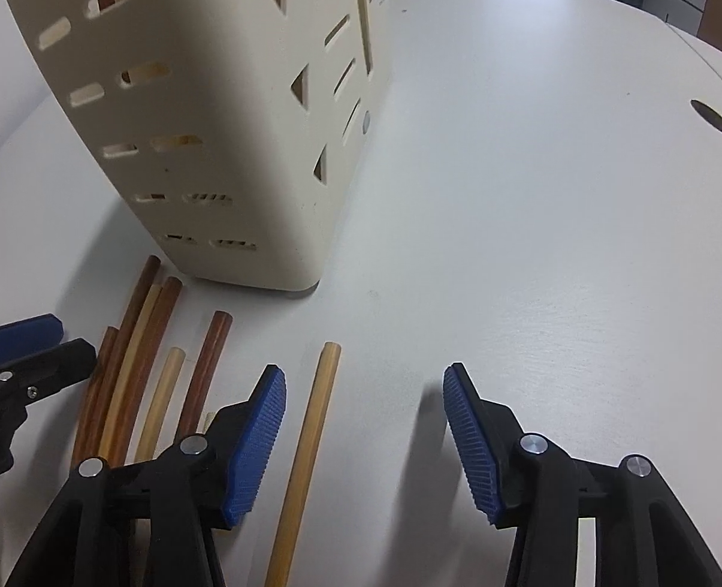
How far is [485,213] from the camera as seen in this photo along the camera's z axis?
162 mm

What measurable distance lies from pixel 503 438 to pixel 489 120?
0.622 feet

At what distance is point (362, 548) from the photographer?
9.9 cm

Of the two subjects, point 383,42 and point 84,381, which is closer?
point 84,381

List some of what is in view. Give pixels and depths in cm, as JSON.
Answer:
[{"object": "lone pale chopstick", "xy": [305, 452], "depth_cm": 11.7}]

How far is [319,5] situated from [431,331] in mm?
126

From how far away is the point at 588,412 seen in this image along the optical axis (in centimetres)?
11.2

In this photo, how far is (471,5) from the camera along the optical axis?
12.63 inches

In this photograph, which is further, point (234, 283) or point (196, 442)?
point (234, 283)

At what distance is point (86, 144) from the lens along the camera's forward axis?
3.38 inches

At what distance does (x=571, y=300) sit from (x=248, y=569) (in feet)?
0.530

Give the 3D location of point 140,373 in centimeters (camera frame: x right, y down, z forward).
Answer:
(-9.5, 3.5, 13.5)

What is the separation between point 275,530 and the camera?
0.104 m

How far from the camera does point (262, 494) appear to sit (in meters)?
0.111

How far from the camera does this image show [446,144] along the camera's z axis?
0.620 ft

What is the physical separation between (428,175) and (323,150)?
68 millimetres

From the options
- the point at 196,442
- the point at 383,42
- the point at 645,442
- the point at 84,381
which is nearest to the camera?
the point at 196,442

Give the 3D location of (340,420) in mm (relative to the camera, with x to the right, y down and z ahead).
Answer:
(-7, 44, 123)
